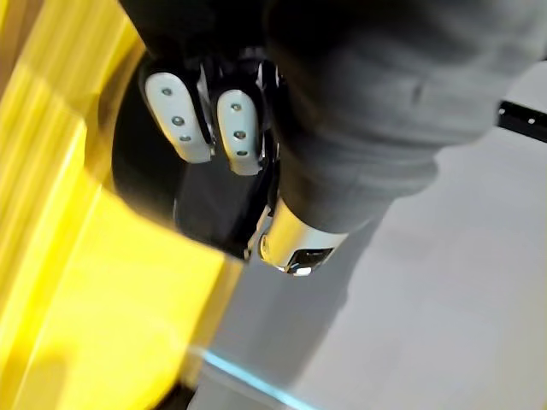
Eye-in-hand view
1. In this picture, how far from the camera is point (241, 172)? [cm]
~11.2 centimetres.
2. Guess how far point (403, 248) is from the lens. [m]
~0.781 metres.
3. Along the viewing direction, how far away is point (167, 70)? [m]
~0.079 metres.
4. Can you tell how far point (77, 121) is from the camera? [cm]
~11.4 centimetres.
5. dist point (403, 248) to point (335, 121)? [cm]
~81.7 centimetres.
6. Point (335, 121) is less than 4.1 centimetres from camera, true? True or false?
False.
